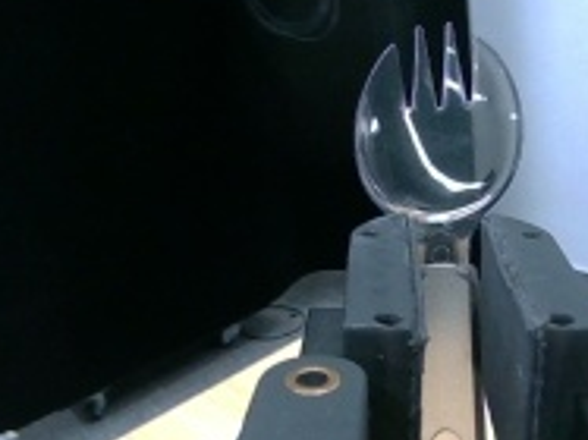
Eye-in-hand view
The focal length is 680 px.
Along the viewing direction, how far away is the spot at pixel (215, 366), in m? 1.880 meters
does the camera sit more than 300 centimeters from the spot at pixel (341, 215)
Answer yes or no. no
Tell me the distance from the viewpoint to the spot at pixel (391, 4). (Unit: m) 1.612 meters
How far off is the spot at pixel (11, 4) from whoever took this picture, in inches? 53.8 inches
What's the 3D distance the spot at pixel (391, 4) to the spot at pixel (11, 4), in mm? 804 millimeters
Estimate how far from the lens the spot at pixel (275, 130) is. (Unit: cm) 174.1 centimeters
